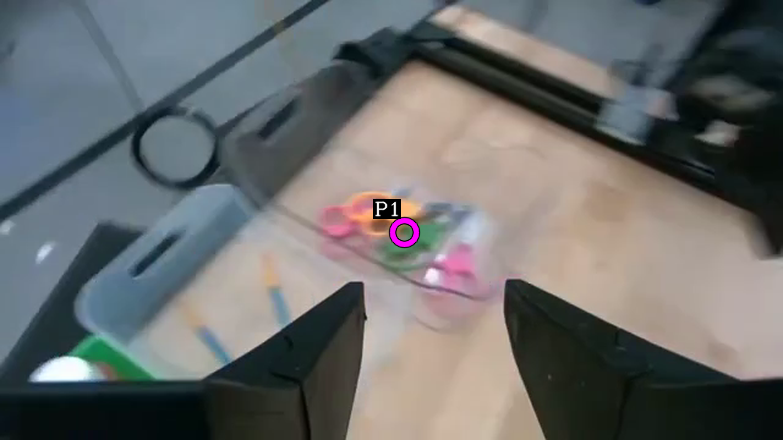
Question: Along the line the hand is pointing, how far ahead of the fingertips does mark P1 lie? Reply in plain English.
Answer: Depth-wise, along the approach, mark P1 lies in front of the fingers by 27.6 centimeters.

